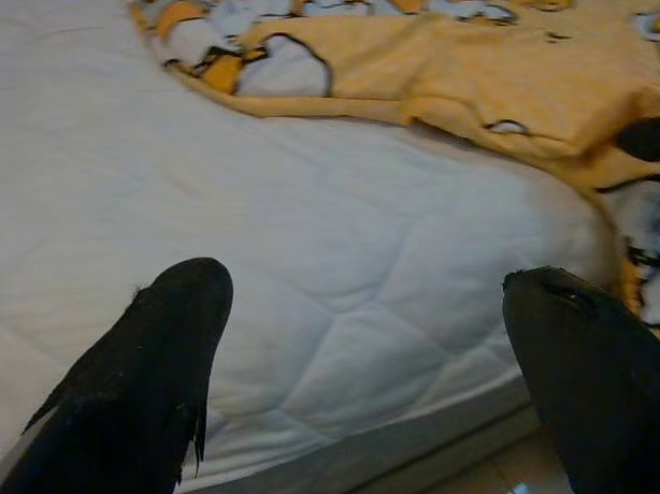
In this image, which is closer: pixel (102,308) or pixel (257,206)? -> pixel (102,308)
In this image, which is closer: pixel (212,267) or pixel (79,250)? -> pixel (212,267)
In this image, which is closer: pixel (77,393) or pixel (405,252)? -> pixel (77,393)
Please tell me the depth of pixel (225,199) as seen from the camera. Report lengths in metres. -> 0.384 meters
